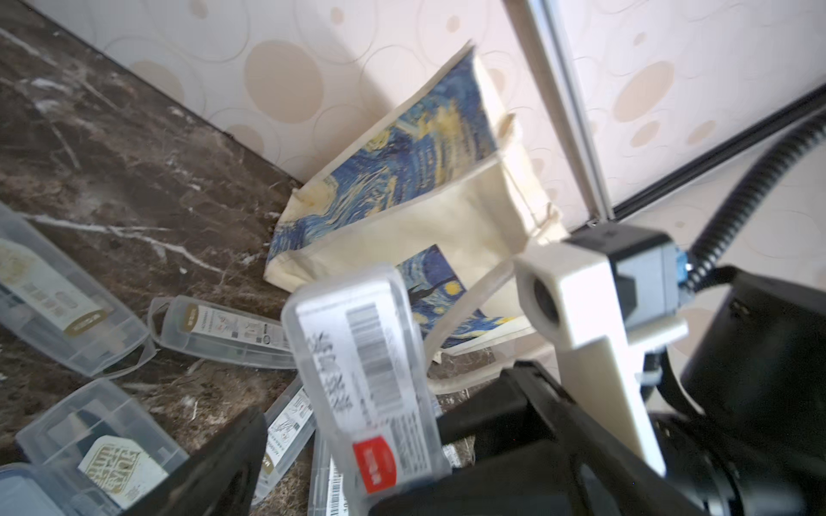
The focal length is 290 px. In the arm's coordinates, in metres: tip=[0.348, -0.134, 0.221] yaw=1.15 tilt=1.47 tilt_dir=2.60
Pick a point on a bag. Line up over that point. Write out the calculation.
Bag: at (431, 199)
Going straight down, the gripper lands at: (385, 431)
Gap right in the picture ~ 0.017 m
Gap up in the picture ~ 0.174 m
Picture right, in the arm's axes = (cos(yaw), sin(yaw)) = (cos(1.15), sin(1.15)) = (0.408, 0.913)
Picture up, in the arm's axes = (-sin(yaw), cos(yaw)) = (-0.913, 0.408)
Move = gap right * picture right + gap up * picture up = 0.017 * (0.408, 0.913) + 0.174 * (-0.913, 0.408) = (-0.152, 0.087) m
Goal = tip + move = (0.348, -0.134) + (-0.152, 0.087) = (0.196, -0.047) m
Distance to move = sqrt((-0.152)**2 + 0.087**2) = 0.175 m
Lined up already (within 0.02 m)? 0.175 >= 0.02, so no
